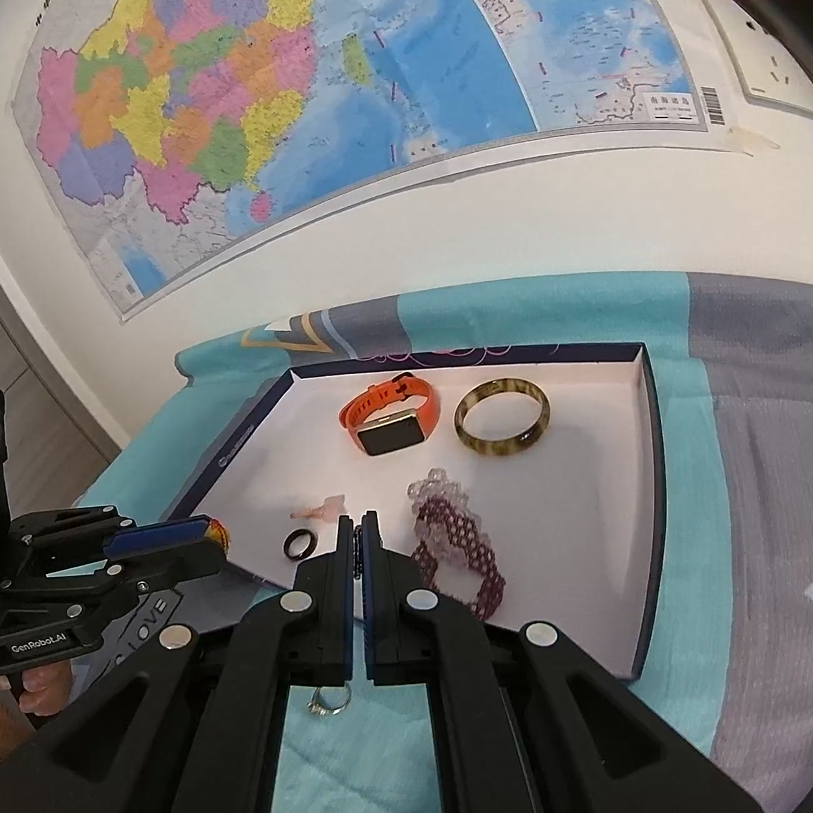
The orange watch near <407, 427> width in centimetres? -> Approximately 6.3 centimetres.
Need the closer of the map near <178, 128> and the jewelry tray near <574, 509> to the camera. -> The jewelry tray, I think.
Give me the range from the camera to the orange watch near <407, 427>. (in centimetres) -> Somewhere near 24.0 centimetres.
